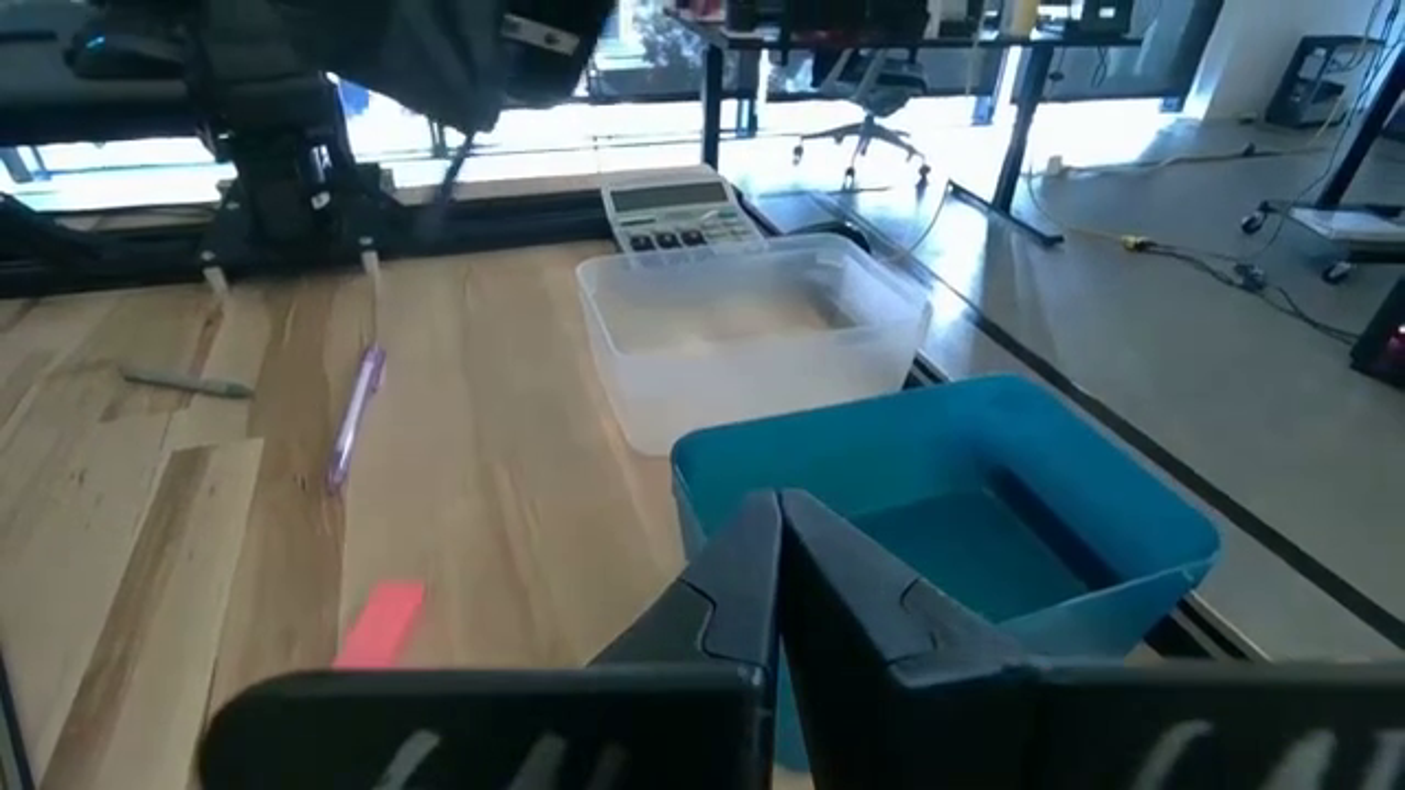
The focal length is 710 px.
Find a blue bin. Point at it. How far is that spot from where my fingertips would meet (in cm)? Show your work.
Where the fingertips would meet: pixel (785, 518), depth ≈ 10.9 cm
Blue bin: pixel (973, 475), depth ≈ 36.4 cm
Forward = object depth - fingertip depth = 36.4 - 10.9 = 25.5 cm
Right of the fingertips ≈ 12.1 cm
Down from the fingertips ≈ 2.1 cm
Total distance = √(forward² + right² + down²) = √(25.5² + 12.1² + 2.1²) = 28.3 cm
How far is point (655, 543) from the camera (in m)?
0.333
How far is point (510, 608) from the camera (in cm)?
29.9
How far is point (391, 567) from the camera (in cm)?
31.4
